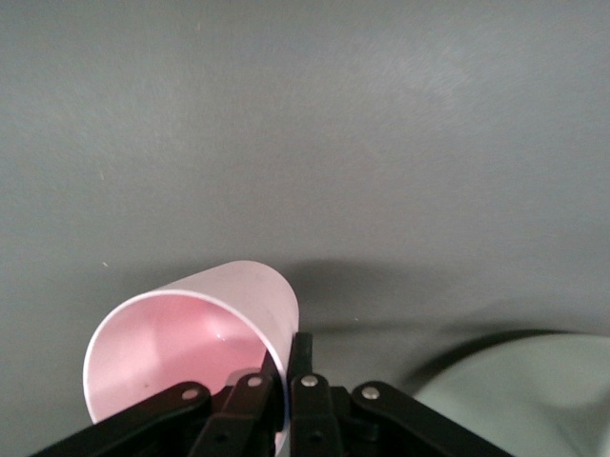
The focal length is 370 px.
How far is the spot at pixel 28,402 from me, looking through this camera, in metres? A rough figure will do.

It's about 0.27 metres away.

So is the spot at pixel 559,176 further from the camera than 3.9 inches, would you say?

Yes

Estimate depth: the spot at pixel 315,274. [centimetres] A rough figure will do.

Roughly 24 centimetres from the viewpoint.

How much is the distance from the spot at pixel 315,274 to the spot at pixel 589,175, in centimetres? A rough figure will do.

They're about 18 centimetres apart.

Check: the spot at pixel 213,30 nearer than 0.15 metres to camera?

No

